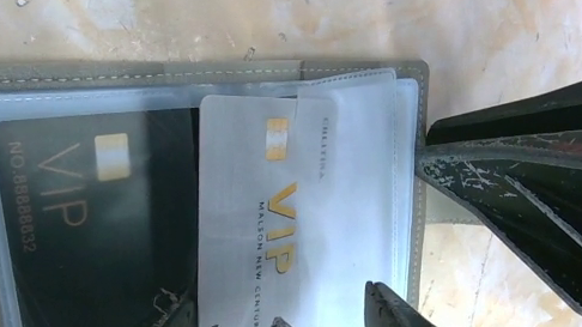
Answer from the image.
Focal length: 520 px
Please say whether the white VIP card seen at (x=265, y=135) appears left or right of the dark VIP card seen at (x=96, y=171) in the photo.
Right.
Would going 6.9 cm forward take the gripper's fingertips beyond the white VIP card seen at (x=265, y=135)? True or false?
True.
